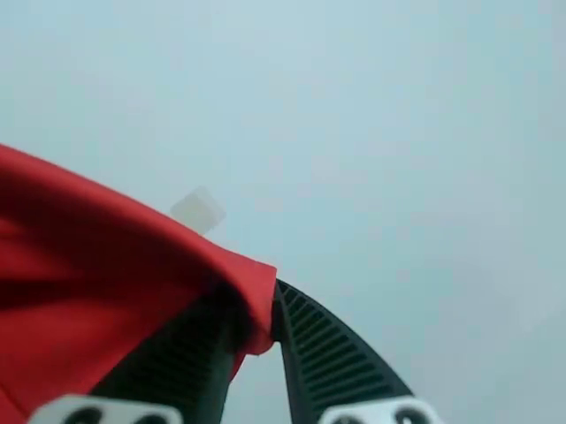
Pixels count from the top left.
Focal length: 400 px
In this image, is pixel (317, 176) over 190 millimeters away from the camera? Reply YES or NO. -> YES
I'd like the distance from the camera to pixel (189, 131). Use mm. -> 324 millimeters
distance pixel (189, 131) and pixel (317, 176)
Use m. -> 0.115 meters
